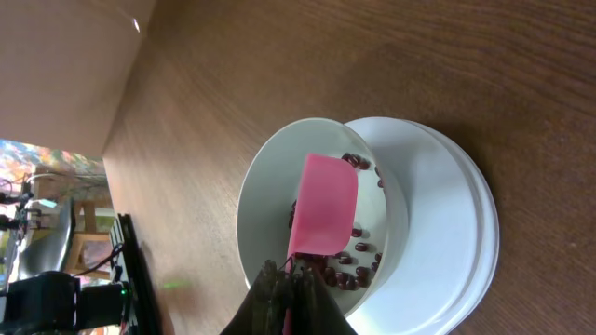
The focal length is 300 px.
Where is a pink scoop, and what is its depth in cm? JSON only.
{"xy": [328, 194], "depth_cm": 15.0}
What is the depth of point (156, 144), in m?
0.592
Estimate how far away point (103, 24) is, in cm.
72.8
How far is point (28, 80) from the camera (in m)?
0.714
